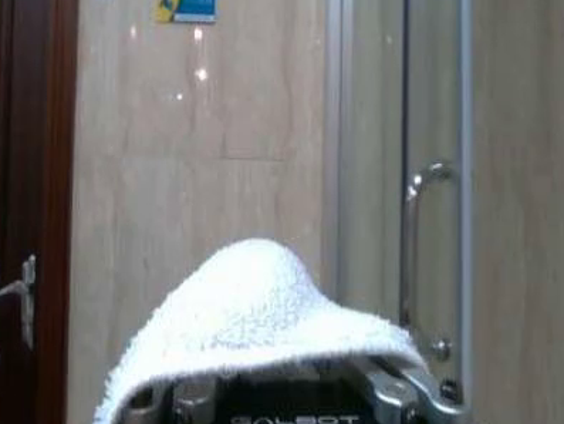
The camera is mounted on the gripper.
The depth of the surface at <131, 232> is 0.931 m.
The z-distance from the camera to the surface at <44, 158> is 0.907 m.
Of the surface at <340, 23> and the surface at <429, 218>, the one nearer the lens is the surface at <429, 218>.
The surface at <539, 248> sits 0.988 m from the camera.
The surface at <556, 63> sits 0.997 m from the camera.
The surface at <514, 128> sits 0.988 m from the camera.
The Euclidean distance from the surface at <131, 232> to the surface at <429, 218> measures 0.624 m.
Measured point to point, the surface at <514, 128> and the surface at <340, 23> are 0.404 m apart.
